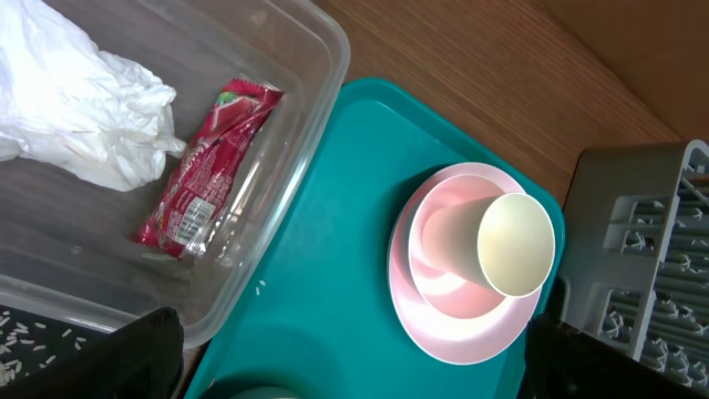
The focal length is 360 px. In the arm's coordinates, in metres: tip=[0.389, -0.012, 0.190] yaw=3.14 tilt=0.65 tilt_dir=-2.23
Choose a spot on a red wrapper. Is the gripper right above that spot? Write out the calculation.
Red wrapper: pixel (193, 198)
Where the gripper would land: (246, 254)
Offset right in the picture ≈ -0.038 m
Offset up in the picture ≈ 0.040 m
Picture right, in the arm's axes = (cos(yaw), sin(yaw)) = (cos(3.14), sin(3.14)) = (-1.000, 0.002)
Picture up, in the arm's axes = (-sin(yaw), cos(yaw)) = (-0.002, -1.000)
Move = offset right × picture right + offset up × picture up = -0.038 × (-1.000, 0.002) + 0.040 × (-0.002, -1.000) = (0.038, -0.040) m
Goal = tip + move = (0.389, -0.012) + (0.038, -0.040) = (0.427, -0.052) m
Length of the move = √(0.038² + (-0.040)²) = 0.055 m
Lined up (within 0.02 m)? 0.055 ≥ 0.02, so no
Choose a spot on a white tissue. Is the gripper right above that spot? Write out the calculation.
White tissue: pixel (86, 112)
Where the gripper would land: (246, 254)
Offset right in the picture ≈ -0.095 m
Offset up in the picture ≈ 0.086 m
Picture right, in the arm's axes = (cos(yaw), sin(yaw)) = (cos(3.14), sin(3.14)) = (-1.000, 0.002)
Picture up, in the arm's axes = (-sin(yaw), cos(yaw)) = (-0.002, -1.000)
Move = offset right × picture right + offset up × picture up = -0.095 × (-1.000, 0.002) + 0.086 × (-0.002, -1.000) = (0.095, -0.086) m
Goal = tip + move = (0.389, -0.012) + (0.095, -0.086) = (0.484, -0.098) m
Length of the move = √(0.095² + (-0.086)²) = 0.128 m
Lined up (within 0.02 m)? 0.128 ≥ 0.02, so no
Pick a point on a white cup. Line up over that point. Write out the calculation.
White cup: pixel (489, 234)
Where the gripper would land: (246, 254)
Offset right in the picture ≈ 0.152 m
Offset up in the picture ≈ 0.016 m
Picture right, in the arm's axes = (cos(yaw), sin(yaw)) = (cos(3.14), sin(3.14)) = (-1.000, 0.002)
Picture up, in the arm's axes = (-sin(yaw), cos(yaw)) = (-0.002, -1.000)
Move = offset right × picture right + offset up × picture up = 0.152 × (-1.000, 0.002) + 0.016 × (-0.002, -1.000) = (-0.152, -0.016) m
Goal = tip + move = (0.389, -0.012) + (-0.152, -0.016) = (0.237, -0.028) m
Length of the move = √((-0.152)² + (-0.016)²) = 0.153 m
Lined up already (within 0.02 m)? 0.153 ≥ 0.02, so no
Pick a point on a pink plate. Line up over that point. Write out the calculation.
Pink plate: pixel (461, 341)
Where the gripper would land: (246, 254)
Offset right in the picture ≈ 0.198 m
Offset up in the picture ≈ -0.091 m
Picture right, in the arm's axes = (cos(yaw), sin(yaw)) = (cos(3.14), sin(3.14)) = (-1.000, 0.002)
Picture up, in the arm's axes = (-sin(yaw), cos(yaw)) = (-0.002, -1.000)
Move = offset right × picture right + offset up × picture up = 0.198 × (-1.000, 0.002) + (-0.091) × (-0.002, -1.000) = (-0.198, 0.091) m
Goal = tip + move = (0.389, -0.012) + (-0.198, 0.091) = (0.191, 0.079) m
Length of the move = √((-0.198)² + 0.091²) = 0.218 m
Lined up already (within 0.02 m)? 0.218 ≥ 0.02, so no
